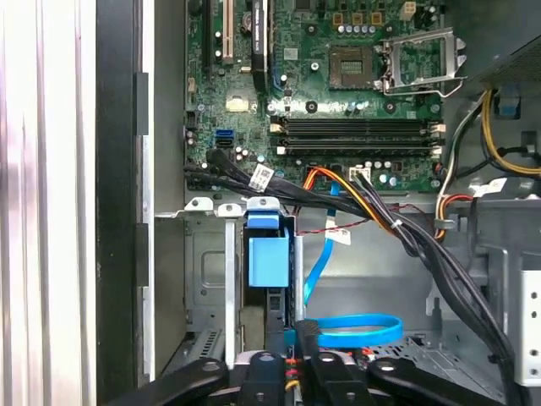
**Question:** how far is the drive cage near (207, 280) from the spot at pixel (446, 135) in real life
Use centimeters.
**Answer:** 27.5 cm.

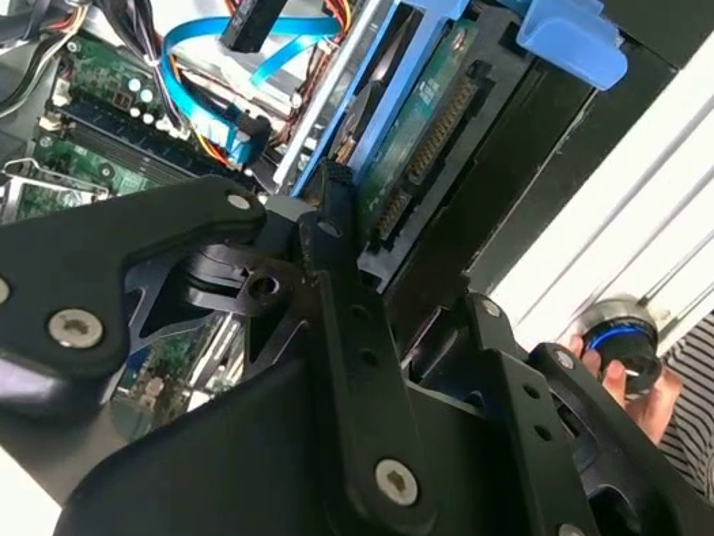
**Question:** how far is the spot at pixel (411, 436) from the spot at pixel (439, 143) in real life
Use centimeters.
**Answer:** 6.5 cm.

